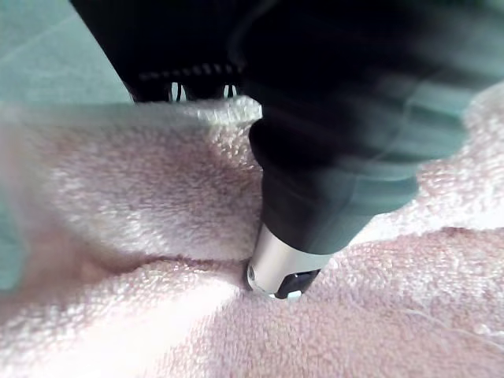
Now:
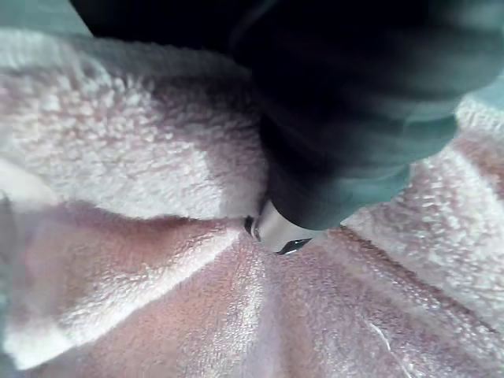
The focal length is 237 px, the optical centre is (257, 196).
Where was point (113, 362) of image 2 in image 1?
out of view
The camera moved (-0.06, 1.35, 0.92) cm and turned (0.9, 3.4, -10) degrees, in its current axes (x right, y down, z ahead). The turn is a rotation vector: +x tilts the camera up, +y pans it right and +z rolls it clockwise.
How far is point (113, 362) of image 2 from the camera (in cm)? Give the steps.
In image 1: out of view, so can't triangulate
Depth by eye: about 9.9 cm
